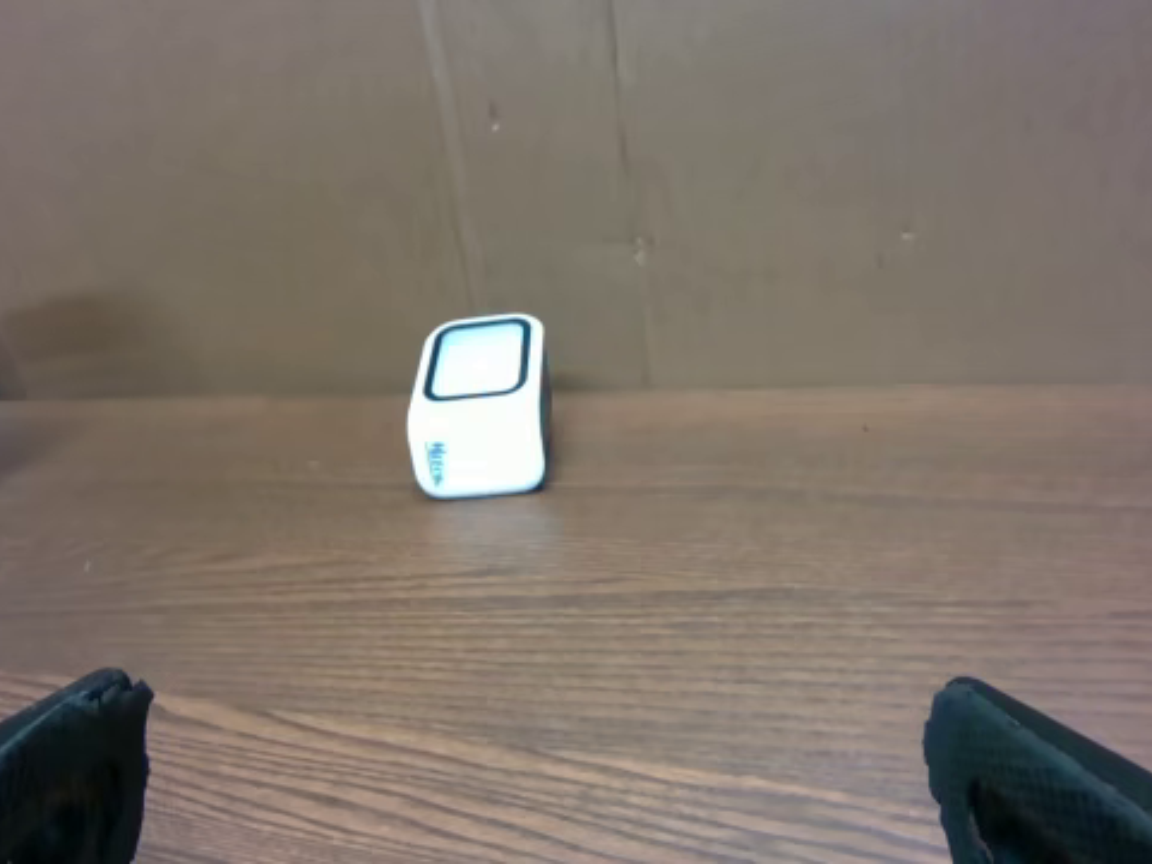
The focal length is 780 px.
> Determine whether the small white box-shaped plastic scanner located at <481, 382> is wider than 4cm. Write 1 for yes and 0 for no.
1
